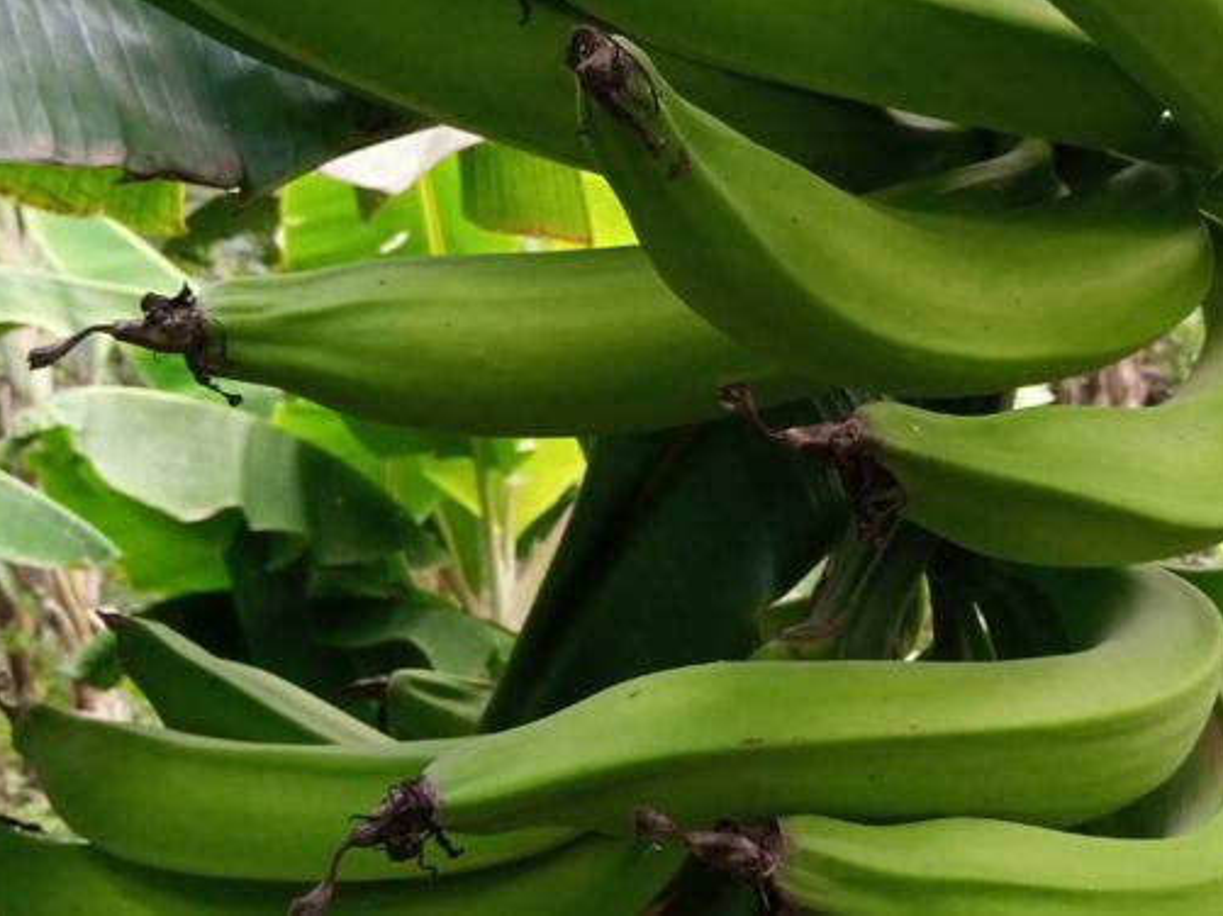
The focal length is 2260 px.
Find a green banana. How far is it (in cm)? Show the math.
Location: (861, 729)
Endpoints: (371, 817), (1212, 678)
Apparent span = √((1212 - 371)² + (817 - 678)²) = 852 px
True span ≈ 24.6 cm
Depth = focal length · true span / apparent span = 2260 · 24.6 / 852 = 65.3 cm
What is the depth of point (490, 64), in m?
0.694
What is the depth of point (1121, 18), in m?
0.666
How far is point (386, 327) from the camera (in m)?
0.686
